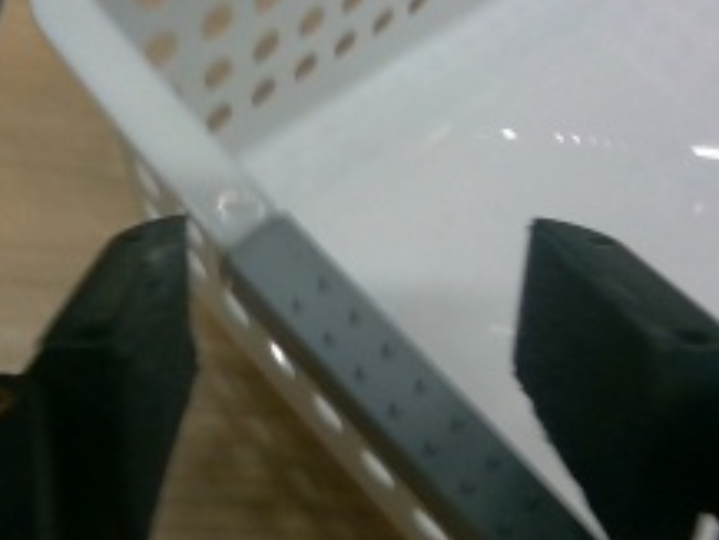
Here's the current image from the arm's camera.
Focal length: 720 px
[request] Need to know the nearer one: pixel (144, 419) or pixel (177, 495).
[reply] pixel (144, 419)
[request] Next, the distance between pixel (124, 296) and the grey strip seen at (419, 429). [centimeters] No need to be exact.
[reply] 3 centimeters
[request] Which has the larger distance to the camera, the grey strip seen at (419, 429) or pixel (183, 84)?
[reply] pixel (183, 84)
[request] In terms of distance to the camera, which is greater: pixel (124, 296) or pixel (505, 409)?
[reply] pixel (505, 409)
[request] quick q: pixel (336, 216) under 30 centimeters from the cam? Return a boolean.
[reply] true
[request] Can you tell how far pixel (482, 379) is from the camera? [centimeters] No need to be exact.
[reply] 18 centimeters
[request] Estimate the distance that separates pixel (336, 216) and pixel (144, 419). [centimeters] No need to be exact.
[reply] 12 centimeters
